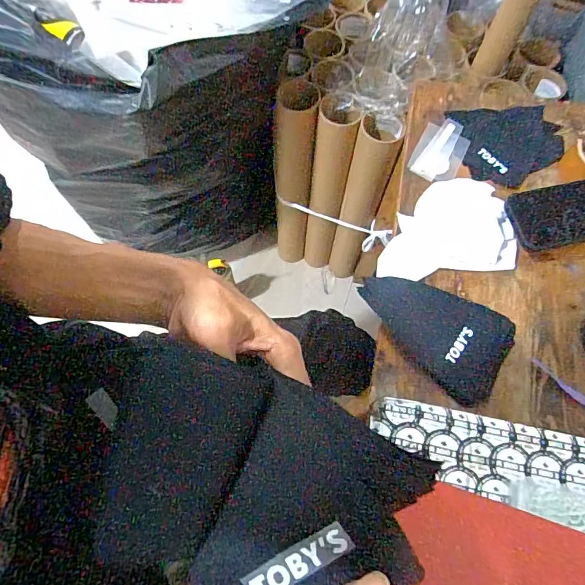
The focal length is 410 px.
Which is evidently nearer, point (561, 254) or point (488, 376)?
point (488, 376)

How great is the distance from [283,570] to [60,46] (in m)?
0.72

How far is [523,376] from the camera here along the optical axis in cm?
48.5

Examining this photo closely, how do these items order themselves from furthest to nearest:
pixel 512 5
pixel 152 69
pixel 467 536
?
pixel 512 5 → pixel 152 69 → pixel 467 536

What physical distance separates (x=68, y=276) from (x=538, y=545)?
0.37 meters

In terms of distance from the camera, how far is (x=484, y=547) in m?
0.27

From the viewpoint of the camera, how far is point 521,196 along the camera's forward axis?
1.732 ft

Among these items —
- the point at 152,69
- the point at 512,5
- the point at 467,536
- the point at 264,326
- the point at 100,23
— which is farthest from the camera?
the point at 512,5

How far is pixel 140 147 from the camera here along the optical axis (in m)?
0.66

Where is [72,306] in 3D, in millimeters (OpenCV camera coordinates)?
(-163, 11, 306)

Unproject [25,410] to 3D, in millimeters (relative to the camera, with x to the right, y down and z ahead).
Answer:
(-198, 87, 306)

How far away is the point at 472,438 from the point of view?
0.41 m

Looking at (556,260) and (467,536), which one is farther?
(556,260)

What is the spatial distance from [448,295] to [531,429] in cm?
17.0

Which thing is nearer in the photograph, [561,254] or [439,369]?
[439,369]

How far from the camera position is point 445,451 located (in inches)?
16.07

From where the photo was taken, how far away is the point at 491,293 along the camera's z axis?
528mm

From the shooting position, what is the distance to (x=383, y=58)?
2.585ft

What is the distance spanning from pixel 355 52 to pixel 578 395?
2.234ft

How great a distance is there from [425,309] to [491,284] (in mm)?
105

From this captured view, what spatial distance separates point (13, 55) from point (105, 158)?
18.1cm

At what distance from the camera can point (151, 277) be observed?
29.0 cm

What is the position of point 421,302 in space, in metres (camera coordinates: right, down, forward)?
(0.157, 0.013, 0.504)
